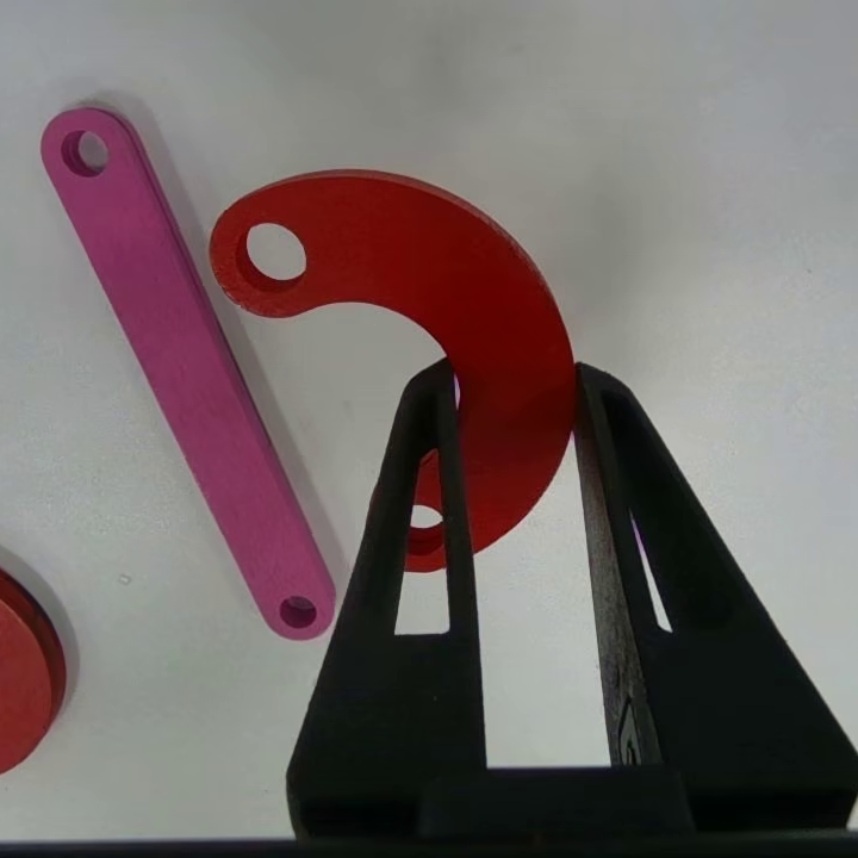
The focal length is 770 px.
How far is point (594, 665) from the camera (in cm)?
20.3
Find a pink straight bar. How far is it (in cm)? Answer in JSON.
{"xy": [112, 194], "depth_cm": 15.8}
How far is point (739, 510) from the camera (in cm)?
18.9
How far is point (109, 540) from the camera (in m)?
0.19
